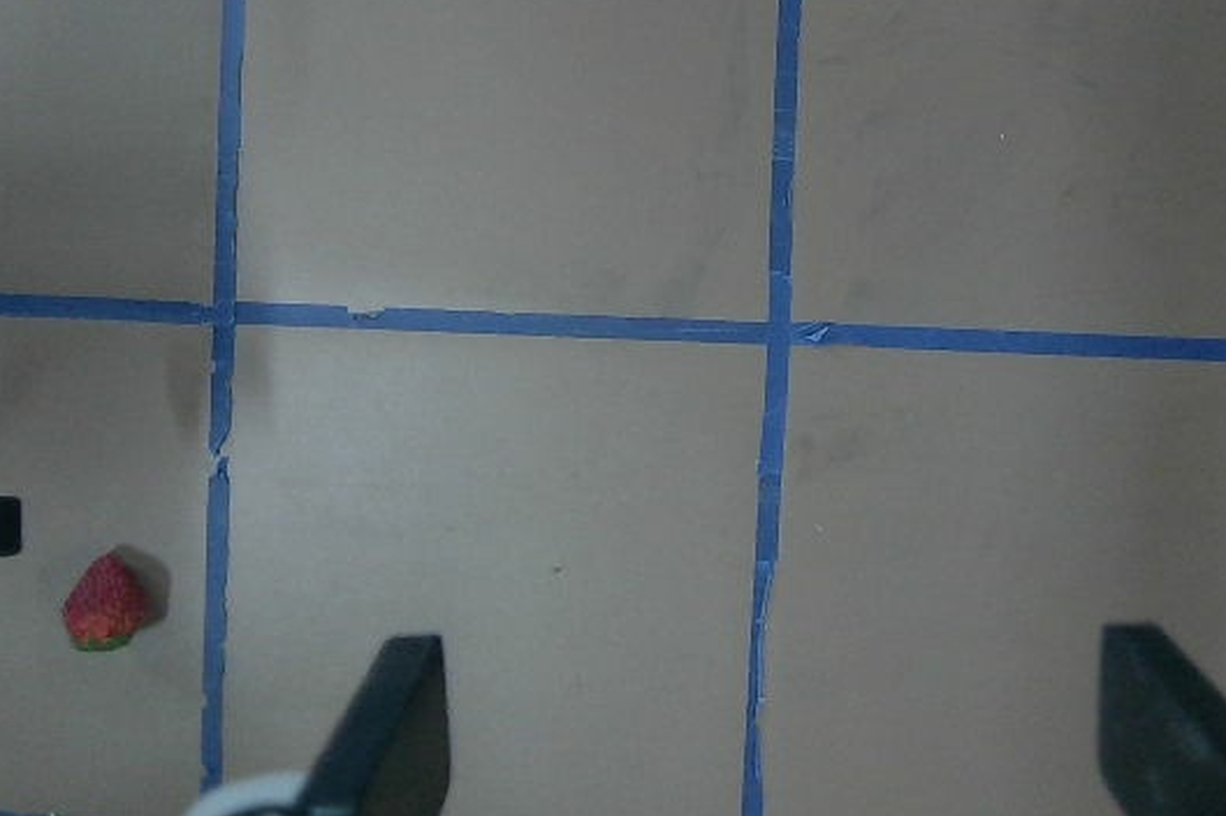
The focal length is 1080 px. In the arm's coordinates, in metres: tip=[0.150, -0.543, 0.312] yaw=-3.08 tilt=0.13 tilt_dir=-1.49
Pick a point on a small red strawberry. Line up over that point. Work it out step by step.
Small red strawberry: pixel (107, 606)
Spot straight below the gripper: (723, 417)
Gap right in the image ≈ -0.266 m
Gap up in the image ≈ -0.074 m
Image right, in the arm's axes = (cos(yaw), sin(yaw)) = (cos(-3.08), sin(-3.08)) = (-0.998, -0.062)
Image up, in the arm's axes = (-sin(yaw), cos(yaw)) = (0.062, -0.998)
Move = gap right · image right + gap up · image up = -0.266 · (-0.998, -0.062) + (-0.074) · (0.062, -0.998) = (0.261, 0.090) m
Goal = tip + move = (0.150, -0.543) + (0.261, 0.090) = (0.411, -0.453) m
Distance to move = √(0.261² + 0.090²) = 0.276 m
Lined up before the move (within 0.02 m)? 0.276 ≥ 0.02, so no
